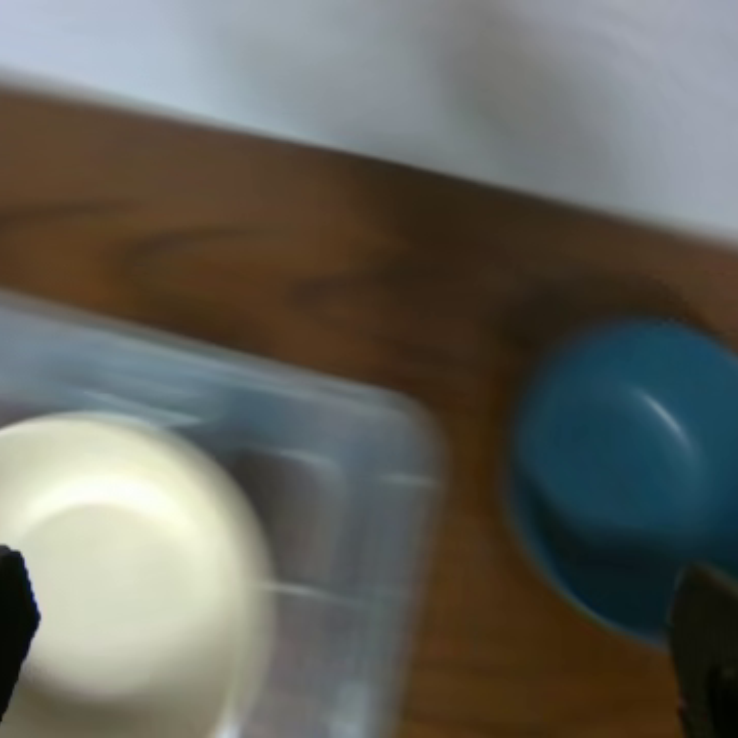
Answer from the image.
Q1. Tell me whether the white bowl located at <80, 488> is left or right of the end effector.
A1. Left, I think.

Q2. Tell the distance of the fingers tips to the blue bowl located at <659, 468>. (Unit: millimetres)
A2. The blue bowl located at <659, 468> is 382 mm away.

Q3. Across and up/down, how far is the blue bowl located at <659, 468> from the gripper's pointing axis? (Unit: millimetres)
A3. The sideways and vertical offset from the gripper's axis to the blue bowl located at <659, 468> is 199 mm right and 161 mm down.

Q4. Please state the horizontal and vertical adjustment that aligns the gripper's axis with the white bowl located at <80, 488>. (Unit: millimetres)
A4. To line the gripper up with the white bowl located at <80, 488> in its own frame, it should move 130 mm left and 121 mm down.

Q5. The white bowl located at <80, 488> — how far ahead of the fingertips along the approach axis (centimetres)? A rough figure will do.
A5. Around 20 cm forward.

